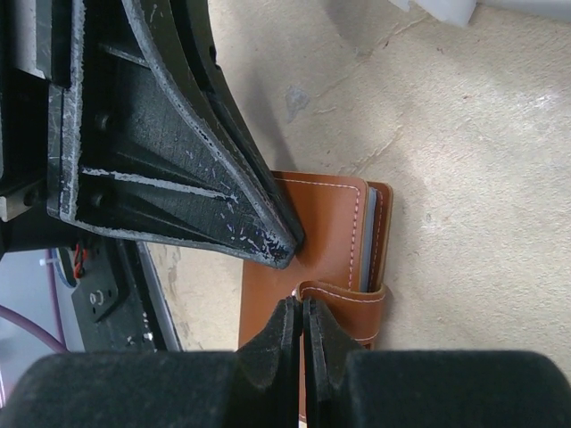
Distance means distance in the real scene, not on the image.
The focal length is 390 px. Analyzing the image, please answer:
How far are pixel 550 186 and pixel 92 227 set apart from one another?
158 millimetres

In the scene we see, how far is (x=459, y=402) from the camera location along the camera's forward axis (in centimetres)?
3.0

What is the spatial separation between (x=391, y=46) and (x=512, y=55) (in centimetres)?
4.8

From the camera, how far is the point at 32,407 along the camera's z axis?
0.105ft

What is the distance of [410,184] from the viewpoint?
15.5cm

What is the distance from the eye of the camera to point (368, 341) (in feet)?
0.507

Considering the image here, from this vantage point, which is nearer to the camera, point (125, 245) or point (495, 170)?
point (495, 170)

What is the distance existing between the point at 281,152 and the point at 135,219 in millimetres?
86

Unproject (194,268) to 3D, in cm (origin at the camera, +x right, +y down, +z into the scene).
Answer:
(-6.1, 3.7, 26.6)

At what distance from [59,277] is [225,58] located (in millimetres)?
338

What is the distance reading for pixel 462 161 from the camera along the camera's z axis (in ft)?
0.461

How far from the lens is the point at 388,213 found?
0.157 m

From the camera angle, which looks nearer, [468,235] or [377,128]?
[468,235]

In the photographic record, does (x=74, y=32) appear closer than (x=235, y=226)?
Yes

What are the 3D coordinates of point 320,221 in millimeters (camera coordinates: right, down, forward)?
(14, 3, 156)

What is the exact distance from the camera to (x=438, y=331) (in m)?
0.150

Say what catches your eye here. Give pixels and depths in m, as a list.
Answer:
- card holder [328,227]: 0.153 m

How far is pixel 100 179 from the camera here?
14.1 centimetres
